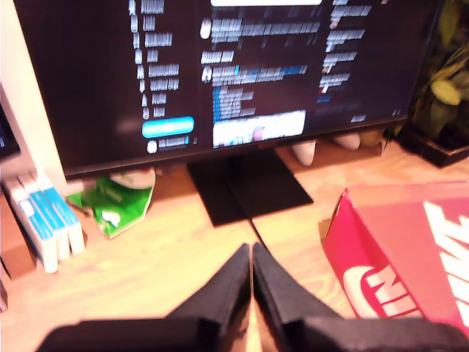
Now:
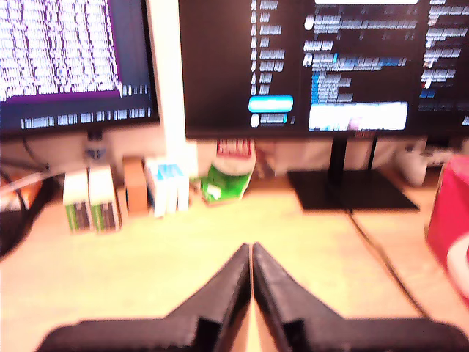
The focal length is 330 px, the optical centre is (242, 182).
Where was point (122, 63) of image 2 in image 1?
out of view
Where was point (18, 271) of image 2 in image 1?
out of view
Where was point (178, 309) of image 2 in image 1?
on the gripper
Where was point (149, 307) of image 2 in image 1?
out of view
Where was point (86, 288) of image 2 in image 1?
out of view
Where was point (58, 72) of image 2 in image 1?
out of view
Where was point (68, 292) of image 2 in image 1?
out of view
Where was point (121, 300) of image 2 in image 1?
out of view
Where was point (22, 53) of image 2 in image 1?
out of view
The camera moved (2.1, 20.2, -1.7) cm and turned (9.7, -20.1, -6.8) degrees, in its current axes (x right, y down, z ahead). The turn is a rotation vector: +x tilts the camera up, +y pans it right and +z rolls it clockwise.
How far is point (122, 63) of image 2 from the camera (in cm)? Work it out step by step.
Same point in image 1: out of view, so can't triangulate
Depth ≈ 49.9 cm
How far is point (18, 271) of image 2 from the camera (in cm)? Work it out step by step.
Same point in image 1: out of view, so can't triangulate
Depth ≈ 31.4 cm
